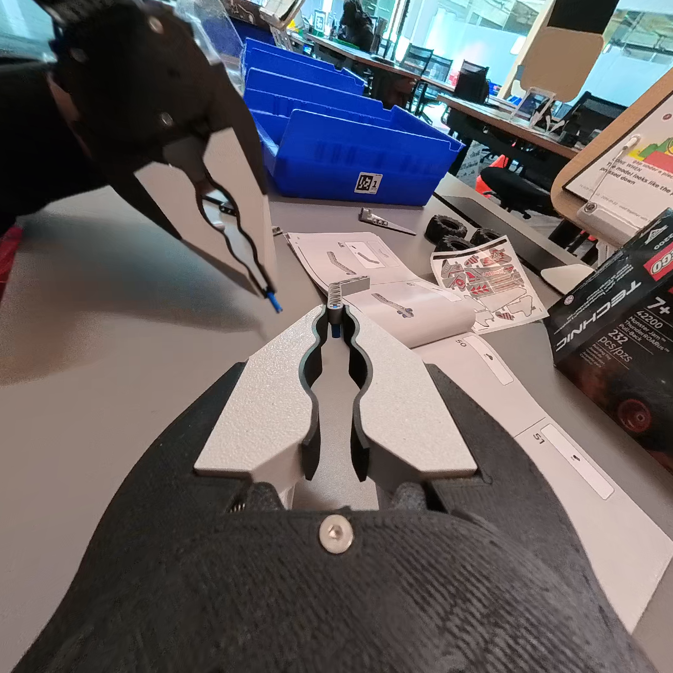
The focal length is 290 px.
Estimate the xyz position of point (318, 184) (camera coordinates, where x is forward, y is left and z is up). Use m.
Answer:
(0.398, 0.025, 0.213)

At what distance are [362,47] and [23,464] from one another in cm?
465.4

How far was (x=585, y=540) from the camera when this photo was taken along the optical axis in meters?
0.178

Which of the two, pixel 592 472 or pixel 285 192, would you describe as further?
pixel 285 192

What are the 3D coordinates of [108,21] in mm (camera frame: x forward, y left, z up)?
(139, 112, 156)

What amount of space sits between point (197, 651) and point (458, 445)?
0.193ft

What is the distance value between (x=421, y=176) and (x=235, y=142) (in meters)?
0.368

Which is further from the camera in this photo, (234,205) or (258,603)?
(234,205)

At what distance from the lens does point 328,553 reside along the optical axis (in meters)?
0.048

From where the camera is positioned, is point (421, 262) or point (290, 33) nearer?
point (421, 262)

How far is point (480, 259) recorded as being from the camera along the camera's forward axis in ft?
1.165

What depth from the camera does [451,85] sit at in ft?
15.667

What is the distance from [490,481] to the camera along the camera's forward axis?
0.204 feet

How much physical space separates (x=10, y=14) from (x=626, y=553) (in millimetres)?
5338

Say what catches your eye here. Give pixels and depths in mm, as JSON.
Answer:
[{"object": "open instruction booklet", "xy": [400, 310], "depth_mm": 246}, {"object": "grey angled beam", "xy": [339, 291], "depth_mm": 156}, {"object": "black set box", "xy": [623, 326], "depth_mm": 240}, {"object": "blue pin", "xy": [274, 301], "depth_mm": 211}, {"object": "sticker sheet", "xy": [486, 284], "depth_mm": 343}]

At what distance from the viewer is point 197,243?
0.593 ft

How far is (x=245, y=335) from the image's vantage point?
8.62 inches

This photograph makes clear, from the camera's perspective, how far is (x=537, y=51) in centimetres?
142.8
